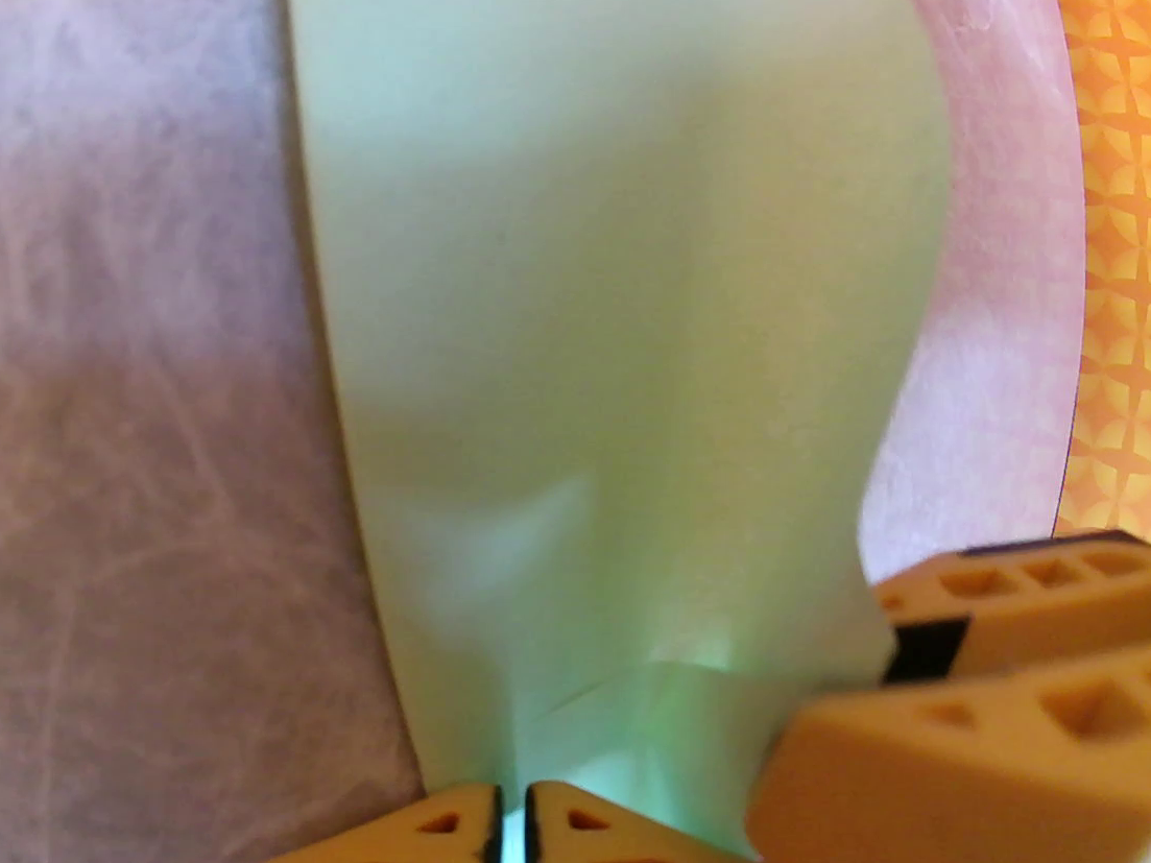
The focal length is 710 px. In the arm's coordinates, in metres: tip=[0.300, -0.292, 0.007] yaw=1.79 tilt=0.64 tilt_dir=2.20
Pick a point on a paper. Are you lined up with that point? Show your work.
Paper: pixel (600, 307)
Spot straight below the gripper: (451, 770)
Gap right in the image ≈ 0.016 m
Gap up in the image ≈ 0.063 m
Image right, in the arm's axes = (cos(yaw), sin(yaw)) = (cos(1.79), sin(1.79)) = (-0.217, 0.976)
Image up, in the arm's axes = (-sin(yaw), cos(yaw)) = (-0.976, -0.217)
Move = gap right * image right + gap up * image up = 0.016 * (-0.217, 0.976) + 0.063 * (-0.976, -0.217) = (-0.065, 0.002) m
Target = tip + move = (0.300, -0.292) + (-0.065, 0.002) = (0.235, -0.290) m
Distance to move = sqrt((-0.065)^2 + 0.002^2) = 0.065 m
Lined up (within 0.02 m)? 0.065 >= 0.02, so no
